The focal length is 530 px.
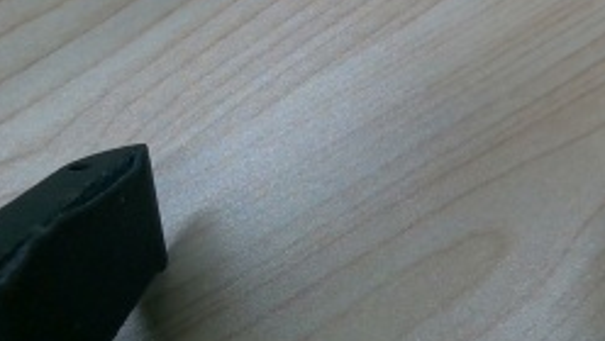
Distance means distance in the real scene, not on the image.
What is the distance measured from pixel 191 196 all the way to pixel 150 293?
19 millimetres

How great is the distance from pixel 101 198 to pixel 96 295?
0.013m

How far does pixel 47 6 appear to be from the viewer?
0.420ft

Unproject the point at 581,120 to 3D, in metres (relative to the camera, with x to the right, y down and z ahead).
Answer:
(0.057, -0.010, 0.101)

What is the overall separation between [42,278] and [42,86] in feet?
0.222

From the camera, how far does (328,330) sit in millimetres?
93

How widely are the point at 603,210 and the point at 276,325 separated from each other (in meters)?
0.065

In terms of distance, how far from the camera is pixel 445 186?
0.100 m

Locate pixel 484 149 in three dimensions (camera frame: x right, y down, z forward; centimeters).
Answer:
(3.6, -0.4, 10.2)

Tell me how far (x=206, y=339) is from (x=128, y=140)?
0.043 meters

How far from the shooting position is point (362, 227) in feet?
0.326

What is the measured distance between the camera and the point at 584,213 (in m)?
0.094

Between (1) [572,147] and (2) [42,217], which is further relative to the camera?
(1) [572,147]

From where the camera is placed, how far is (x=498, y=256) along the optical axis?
93 mm

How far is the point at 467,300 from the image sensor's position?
3.59 inches

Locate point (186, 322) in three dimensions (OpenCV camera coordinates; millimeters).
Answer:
(-20, 27, 97)

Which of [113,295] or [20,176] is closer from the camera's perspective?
[113,295]

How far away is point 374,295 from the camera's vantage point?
0.094 meters

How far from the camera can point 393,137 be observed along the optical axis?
4.14 inches

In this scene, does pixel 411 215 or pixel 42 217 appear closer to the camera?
pixel 42 217

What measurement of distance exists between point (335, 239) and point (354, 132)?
0.074 ft
